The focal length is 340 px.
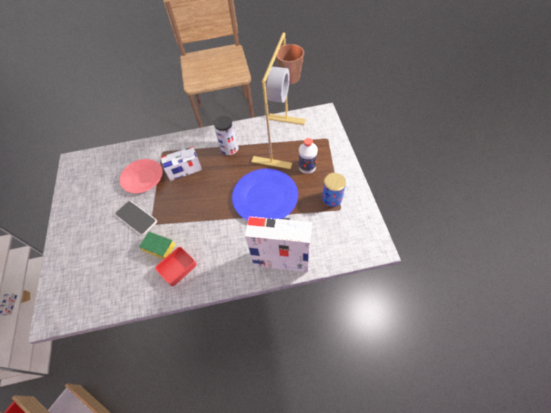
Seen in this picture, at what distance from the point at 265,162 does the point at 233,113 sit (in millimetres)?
1515

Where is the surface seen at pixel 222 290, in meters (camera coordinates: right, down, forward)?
(-0.167, 0.268, 1.072)

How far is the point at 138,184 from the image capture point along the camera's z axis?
130.7 cm

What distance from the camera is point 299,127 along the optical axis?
1422 mm

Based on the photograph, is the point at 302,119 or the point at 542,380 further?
the point at 542,380

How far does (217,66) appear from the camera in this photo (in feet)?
7.473

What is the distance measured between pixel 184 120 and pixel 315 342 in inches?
74.87

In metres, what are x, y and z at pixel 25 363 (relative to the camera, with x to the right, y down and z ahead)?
(-1.222, 0.765, 1.649)

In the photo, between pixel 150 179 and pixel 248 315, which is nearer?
pixel 150 179

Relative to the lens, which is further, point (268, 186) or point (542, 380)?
point (542, 380)

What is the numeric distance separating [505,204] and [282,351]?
1651 mm

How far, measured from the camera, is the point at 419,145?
241.5 cm

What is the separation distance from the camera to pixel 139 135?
103.01 inches

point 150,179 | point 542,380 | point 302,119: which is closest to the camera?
point 150,179

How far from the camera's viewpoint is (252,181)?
1277mm

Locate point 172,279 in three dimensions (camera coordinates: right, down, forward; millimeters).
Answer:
(-334, 238, 1097)

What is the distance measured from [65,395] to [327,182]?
63.81 inches

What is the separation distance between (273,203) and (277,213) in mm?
46

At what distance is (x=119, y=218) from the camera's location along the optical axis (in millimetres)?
1226

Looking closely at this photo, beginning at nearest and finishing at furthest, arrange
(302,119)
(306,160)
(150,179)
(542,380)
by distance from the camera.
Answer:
(306,160) < (150,179) < (302,119) < (542,380)

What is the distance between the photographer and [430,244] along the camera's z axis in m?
2.018

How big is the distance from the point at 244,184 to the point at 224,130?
0.211m

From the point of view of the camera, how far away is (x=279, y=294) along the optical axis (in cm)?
190.9
